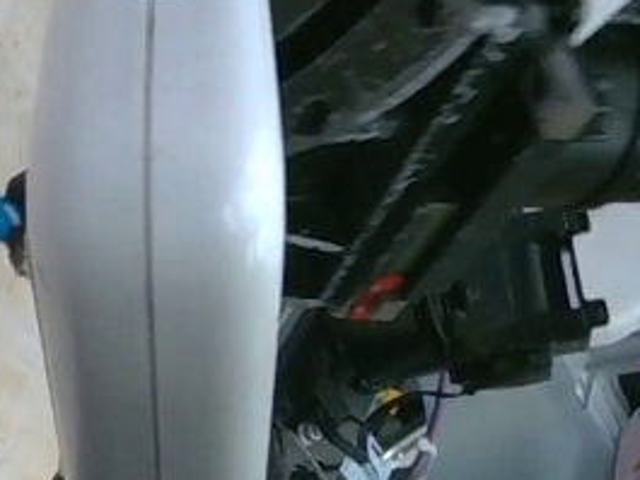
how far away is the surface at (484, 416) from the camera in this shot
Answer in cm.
I'd estimate 76.5 centimetres.

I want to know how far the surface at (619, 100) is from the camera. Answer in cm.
That's 25.0 centimetres.

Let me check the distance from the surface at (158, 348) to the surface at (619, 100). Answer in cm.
It's about 20.2 centimetres.

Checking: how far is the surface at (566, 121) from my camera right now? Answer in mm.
Somewhere near 208 millimetres.

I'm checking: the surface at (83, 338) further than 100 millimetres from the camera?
No.

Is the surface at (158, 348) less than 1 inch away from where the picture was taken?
No.

